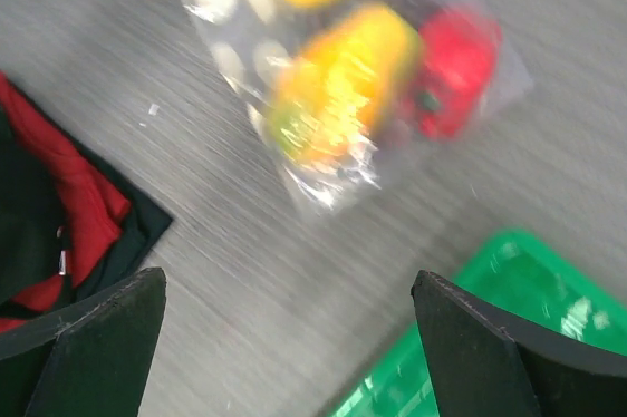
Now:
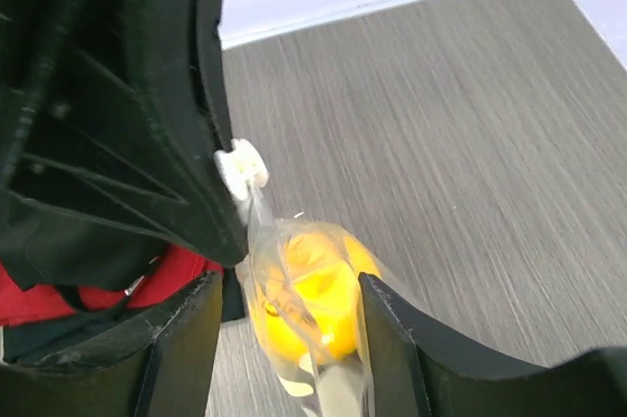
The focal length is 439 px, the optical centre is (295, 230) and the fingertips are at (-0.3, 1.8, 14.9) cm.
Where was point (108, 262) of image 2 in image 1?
[21, 260]
